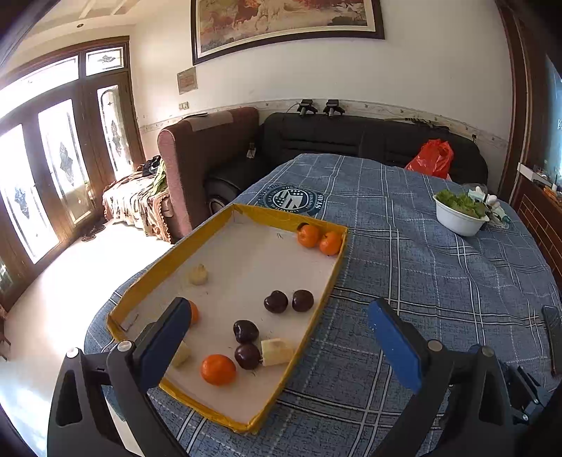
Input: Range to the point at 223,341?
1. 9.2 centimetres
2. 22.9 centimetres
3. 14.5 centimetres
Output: 2. 22.9 centimetres
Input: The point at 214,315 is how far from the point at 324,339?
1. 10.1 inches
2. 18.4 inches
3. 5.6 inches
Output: 3. 5.6 inches
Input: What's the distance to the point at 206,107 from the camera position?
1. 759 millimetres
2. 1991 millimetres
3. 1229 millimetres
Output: 2. 1991 millimetres
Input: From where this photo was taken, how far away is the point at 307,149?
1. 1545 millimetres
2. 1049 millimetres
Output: 1. 1545 millimetres
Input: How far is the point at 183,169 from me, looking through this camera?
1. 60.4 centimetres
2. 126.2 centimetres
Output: 2. 126.2 centimetres
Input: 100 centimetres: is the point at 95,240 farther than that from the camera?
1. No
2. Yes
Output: 2. Yes
